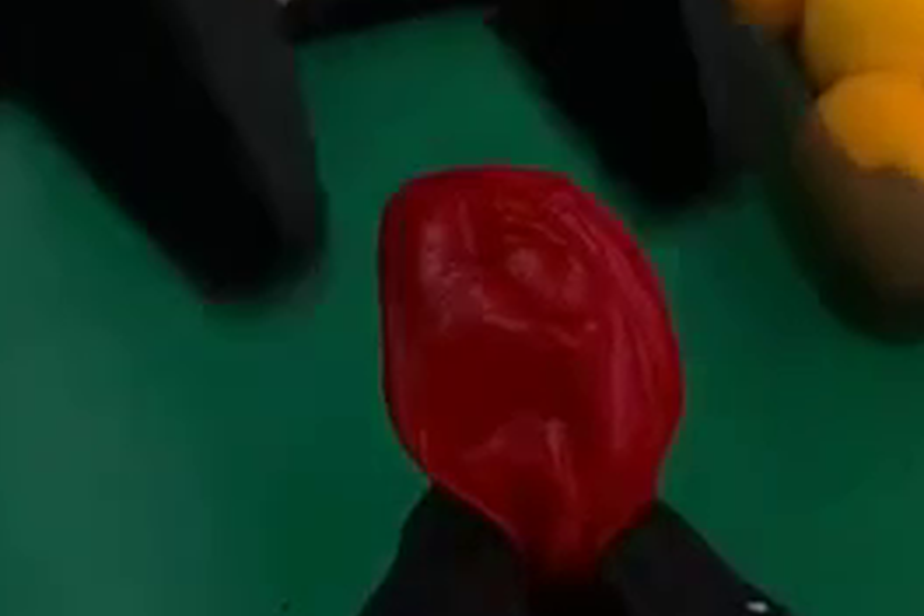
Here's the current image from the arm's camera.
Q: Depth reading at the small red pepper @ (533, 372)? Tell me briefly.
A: Maybe 9.2 centimetres.
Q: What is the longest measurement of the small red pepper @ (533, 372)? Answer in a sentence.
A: I'd guess 3.4 centimetres.
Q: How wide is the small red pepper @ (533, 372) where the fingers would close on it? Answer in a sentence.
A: That'd be about 2.4 centimetres.
